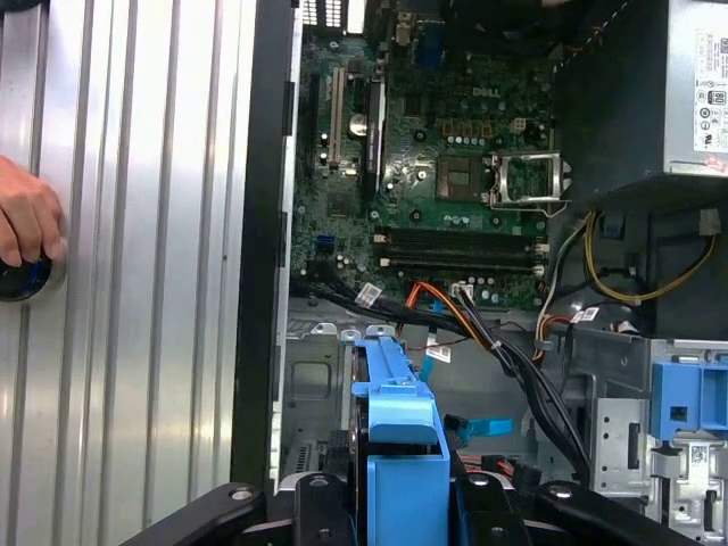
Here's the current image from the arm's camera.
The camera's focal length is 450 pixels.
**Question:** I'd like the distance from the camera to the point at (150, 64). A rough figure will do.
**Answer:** 42cm

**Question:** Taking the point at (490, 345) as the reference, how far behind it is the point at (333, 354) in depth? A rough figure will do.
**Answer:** 6cm

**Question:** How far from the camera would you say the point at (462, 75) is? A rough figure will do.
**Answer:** 42cm

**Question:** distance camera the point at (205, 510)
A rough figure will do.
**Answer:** 10cm

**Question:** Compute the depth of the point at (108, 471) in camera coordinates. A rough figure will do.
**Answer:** 41cm

